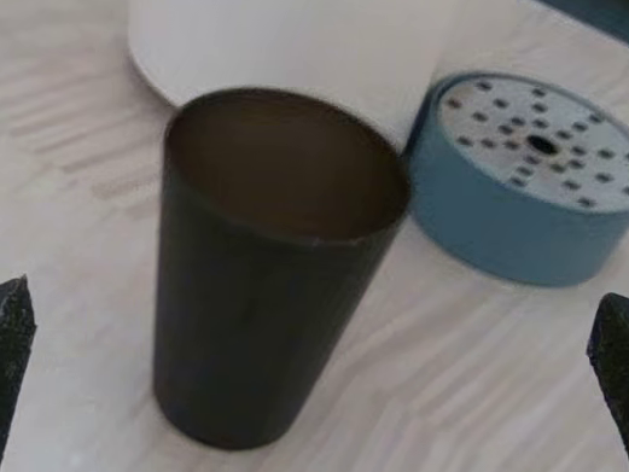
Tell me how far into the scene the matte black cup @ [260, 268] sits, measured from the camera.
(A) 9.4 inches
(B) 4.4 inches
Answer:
(A)
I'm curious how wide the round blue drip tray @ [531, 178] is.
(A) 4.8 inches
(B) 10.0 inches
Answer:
(A)
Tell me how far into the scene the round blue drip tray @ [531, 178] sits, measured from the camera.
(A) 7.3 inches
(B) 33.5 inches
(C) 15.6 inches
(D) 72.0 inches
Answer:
(C)
